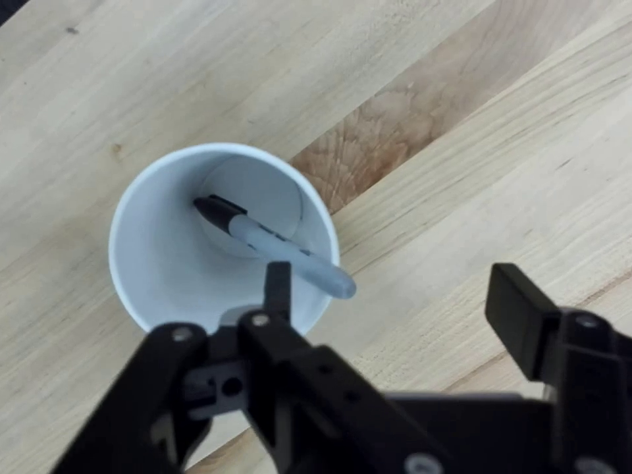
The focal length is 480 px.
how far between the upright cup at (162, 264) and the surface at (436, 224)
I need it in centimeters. Approx. 16.5 centimeters
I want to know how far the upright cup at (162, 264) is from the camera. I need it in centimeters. Approx. 22.0 centimeters
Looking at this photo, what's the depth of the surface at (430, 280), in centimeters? Approx. 30.6 centimeters
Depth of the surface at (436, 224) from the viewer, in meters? Approx. 0.297 meters
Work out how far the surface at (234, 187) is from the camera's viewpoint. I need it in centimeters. Approx. 28.3 centimeters
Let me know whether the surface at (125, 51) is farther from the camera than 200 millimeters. Yes
